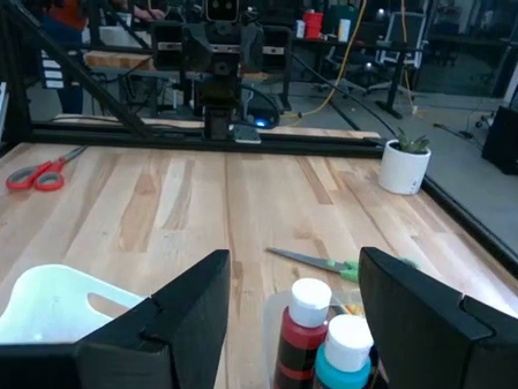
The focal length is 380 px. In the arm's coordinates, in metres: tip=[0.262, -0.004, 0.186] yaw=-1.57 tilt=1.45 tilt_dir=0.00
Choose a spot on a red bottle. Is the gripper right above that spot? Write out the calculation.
Red bottle: pixel (302, 336)
Where the gripper would land: below the picture
Gap right in the picture ≈ 0.020 m
Gap up in the picture ≈ 0.095 m
Picture right, in the arm's axes = (cos(yaw), sin(yaw)) = (cos(-1.57), sin(-1.57)) = (0.001, -1.000)
Picture up, in the arm's axes = (-sin(yaw), cos(yaw)) = (1.000, 0.001)
Move = gap right × picture right + gap up × picture up = 0.020 × (0.001, -1.000) + 0.095 × (1.000, 0.001) = (0.095, -0.020) m
New position = tip + move = (0.262, -0.004) + (0.095, -0.020) = (0.357, -0.024) m
Distance to move = √(0.095² + (-0.020)²) = 0.097 m
Lined up (within 0.02 m)? 0.097 ≥ 0.02, so no
